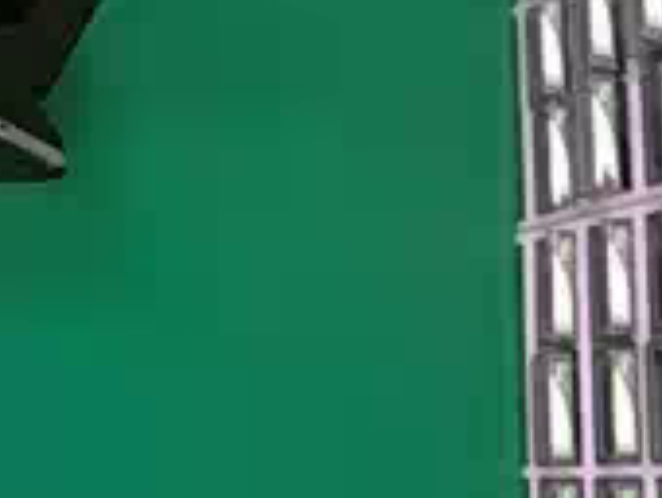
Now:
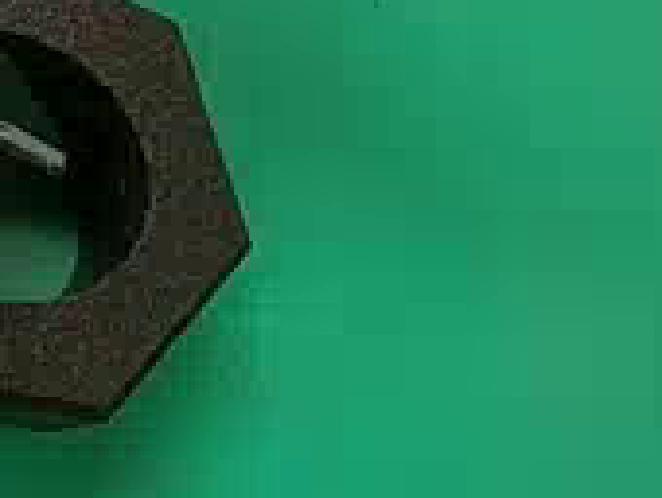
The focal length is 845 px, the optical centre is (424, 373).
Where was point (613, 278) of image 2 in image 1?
[343, 29]
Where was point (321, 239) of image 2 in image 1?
[135, 9]
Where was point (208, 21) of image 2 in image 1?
out of view
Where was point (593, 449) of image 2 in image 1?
[347, 145]
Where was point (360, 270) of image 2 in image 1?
[165, 29]
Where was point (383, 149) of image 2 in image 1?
out of view
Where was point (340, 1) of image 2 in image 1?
out of view
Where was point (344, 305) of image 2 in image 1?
[159, 52]
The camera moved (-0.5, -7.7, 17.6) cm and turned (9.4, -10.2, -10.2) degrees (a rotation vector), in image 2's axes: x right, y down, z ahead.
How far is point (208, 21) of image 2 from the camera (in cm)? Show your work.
In image 1: out of view, so can't triangulate
Depth by eye ≈ 23.6 cm
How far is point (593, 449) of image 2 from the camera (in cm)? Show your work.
In image 1: (347, 145)
Lens distortion: small
Corrected for the turn = (347, 145) rotated by (-9.4, 10.2, 10.2) degrees = (526, 291)
Parallax in y = 291 − 449 = -158 px
Pixels from centre = 291 − 373 = -82 px
Depth = (focal length × move down − pixels from centre × move ahead) / parallax = (845 × (-7.7) − (-82) × 17.6) / (-158) = (-6506.5 − (-1443.2)) / (-158) = -5063.3 / (-158) = 32.0 cm
